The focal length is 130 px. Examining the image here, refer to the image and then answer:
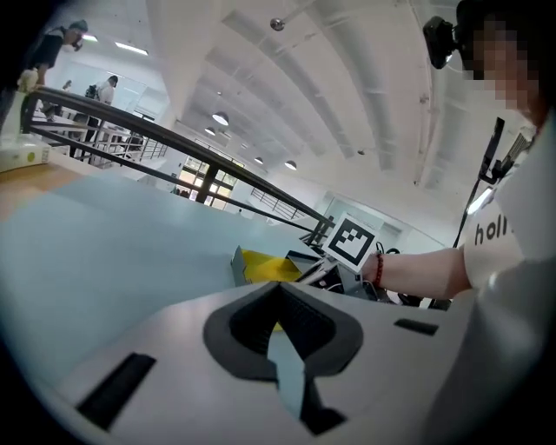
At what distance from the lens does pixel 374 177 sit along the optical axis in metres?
4.130

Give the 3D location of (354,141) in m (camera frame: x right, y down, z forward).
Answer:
(2.562, -2.660, 3.619)

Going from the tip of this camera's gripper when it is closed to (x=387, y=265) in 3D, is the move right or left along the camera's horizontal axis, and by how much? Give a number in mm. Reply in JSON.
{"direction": "right", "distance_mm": 167}

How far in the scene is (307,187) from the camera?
6165 millimetres

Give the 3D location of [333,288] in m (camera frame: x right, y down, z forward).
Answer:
(0.090, 0.110, 0.189)

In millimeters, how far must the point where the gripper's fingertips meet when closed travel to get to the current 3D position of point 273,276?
272

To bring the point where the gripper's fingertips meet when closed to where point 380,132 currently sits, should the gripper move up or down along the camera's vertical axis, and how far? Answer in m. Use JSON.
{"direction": "up", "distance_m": 2.433}

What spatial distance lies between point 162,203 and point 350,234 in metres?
0.599

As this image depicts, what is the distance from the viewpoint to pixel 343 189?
197.18 inches

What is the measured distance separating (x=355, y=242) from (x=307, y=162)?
21.551ft

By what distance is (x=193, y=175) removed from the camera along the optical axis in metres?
6.062

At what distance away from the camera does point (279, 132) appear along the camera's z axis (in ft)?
16.115

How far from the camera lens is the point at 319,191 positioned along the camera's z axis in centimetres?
580.0

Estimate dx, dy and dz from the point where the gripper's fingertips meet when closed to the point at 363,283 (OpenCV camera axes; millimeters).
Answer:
(127, 46, 62)

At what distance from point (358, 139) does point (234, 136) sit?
212.09 inches

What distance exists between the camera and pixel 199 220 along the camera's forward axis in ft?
1.513

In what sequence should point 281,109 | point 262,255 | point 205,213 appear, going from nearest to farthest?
point 262,255 < point 205,213 < point 281,109

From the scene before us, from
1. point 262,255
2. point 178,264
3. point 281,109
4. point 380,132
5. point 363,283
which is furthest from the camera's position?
point 281,109

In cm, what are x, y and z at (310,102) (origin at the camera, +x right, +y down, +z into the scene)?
(96.9, -343.9, 299.6)

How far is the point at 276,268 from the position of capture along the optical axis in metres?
0.394

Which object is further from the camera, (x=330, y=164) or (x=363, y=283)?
(x=330, y=164)

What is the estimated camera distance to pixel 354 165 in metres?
4.582

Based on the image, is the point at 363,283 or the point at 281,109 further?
the point at 281,109

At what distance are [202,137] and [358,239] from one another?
8.196 m

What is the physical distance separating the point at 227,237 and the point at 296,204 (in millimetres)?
972

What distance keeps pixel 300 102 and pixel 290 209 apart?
13.892 ft

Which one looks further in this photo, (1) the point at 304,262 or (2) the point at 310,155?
(2) the point at 310,155
